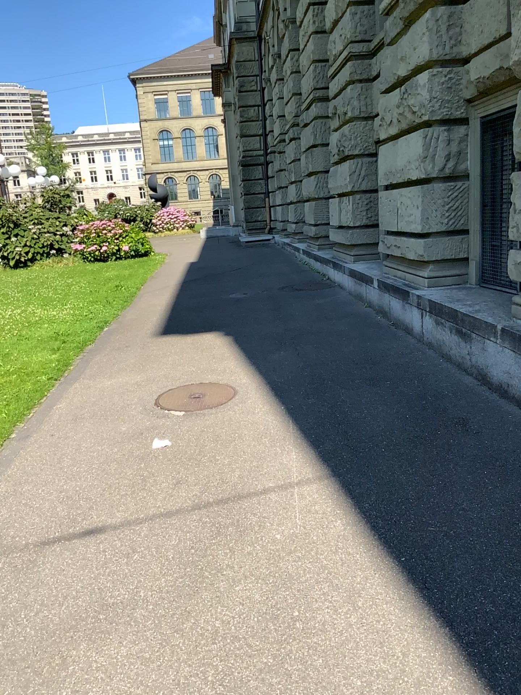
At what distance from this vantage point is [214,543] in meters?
2.66

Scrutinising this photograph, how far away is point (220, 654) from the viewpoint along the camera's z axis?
199cm

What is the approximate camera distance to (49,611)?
2.30m

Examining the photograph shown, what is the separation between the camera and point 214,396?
468 cm

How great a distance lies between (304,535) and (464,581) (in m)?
0.73

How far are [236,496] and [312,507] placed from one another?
16.9 inches

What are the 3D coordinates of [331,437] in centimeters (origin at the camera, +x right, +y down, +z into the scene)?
(46, 62, 368)

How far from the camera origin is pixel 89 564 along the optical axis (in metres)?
2.58

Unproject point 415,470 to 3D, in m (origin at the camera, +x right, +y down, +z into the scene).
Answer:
(0.84, 0.70, 3.12)

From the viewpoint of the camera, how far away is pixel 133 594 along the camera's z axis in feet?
7.72

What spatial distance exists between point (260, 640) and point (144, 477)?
60.0 inches

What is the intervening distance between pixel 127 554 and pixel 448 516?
1.48 meters

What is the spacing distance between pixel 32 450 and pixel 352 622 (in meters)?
2.68

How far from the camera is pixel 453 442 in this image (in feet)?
11.1

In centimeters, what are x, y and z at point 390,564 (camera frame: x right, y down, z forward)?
(54, 92, 236)

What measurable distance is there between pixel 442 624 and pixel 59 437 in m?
2.97

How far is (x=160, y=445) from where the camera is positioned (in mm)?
3824

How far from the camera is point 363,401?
4.20 m
